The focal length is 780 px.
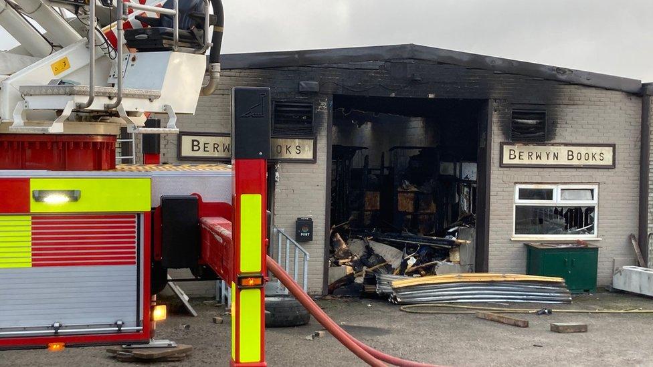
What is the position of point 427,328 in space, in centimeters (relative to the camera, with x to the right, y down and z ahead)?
(143, 206, 1108)

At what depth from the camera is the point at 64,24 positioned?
279 inches

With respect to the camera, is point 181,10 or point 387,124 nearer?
point 181,10

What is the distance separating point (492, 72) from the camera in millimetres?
14188

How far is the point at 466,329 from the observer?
11.0 metres

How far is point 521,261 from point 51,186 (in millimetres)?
10370

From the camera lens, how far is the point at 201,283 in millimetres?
13141

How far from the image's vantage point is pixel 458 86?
46.2 ft

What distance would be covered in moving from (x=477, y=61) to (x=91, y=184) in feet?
31.1

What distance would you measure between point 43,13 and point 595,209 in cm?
1107

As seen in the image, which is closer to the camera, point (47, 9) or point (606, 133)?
point (47, 9)

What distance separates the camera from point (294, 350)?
952 centimetres

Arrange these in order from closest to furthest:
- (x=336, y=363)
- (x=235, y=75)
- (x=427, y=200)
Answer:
(x=336, y=363), (x=235, y=75), (x=427, y=200)

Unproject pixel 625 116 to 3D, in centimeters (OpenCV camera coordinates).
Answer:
(567, -127, 1484)

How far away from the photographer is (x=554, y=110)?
1453 cm

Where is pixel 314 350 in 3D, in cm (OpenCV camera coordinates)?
(-14, 204, 956)

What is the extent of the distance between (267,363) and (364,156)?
1219 centimetres

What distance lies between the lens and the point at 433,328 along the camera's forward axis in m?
11.1

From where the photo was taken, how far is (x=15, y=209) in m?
5.88

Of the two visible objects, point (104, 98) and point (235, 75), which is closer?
point (104, 98)

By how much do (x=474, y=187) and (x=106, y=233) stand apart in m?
11.9

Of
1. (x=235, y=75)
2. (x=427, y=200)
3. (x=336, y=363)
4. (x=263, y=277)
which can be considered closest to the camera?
(x=263, y=277)

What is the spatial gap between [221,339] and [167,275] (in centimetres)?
333
